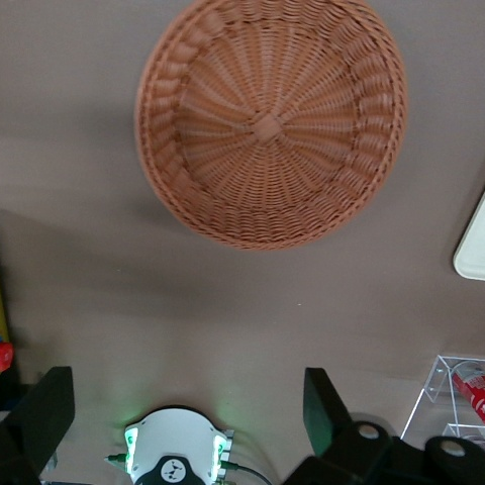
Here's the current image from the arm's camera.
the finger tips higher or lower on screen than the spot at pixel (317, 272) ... lower
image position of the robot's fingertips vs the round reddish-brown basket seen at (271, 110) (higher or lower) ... lower
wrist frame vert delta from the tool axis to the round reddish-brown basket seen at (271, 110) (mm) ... up 161
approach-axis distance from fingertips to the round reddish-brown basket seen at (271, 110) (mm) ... 326
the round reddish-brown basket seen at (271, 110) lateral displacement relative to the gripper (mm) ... right 73
